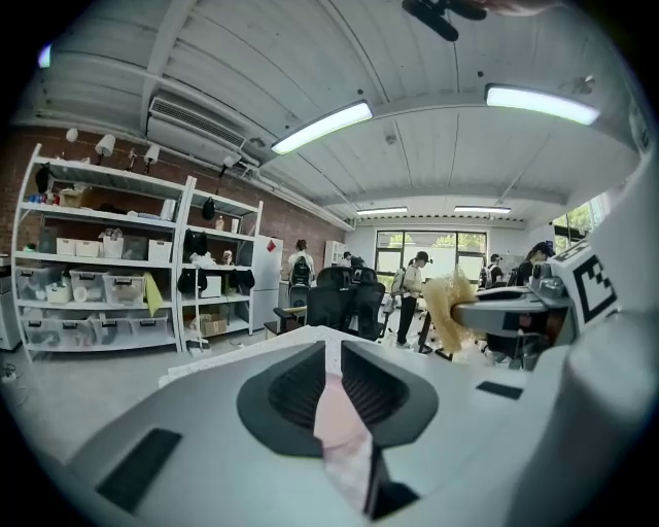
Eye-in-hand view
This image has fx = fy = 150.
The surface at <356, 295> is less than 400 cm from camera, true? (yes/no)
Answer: Yes.
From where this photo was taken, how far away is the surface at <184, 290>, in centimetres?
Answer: 104.6 cm.
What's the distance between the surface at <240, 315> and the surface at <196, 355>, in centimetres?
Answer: 75.7 cm.
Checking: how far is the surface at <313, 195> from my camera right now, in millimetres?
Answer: 3265 mm.
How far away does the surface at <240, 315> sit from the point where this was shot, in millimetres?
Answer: 1744 mm.
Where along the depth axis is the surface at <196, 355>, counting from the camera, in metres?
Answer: 1.010 m.
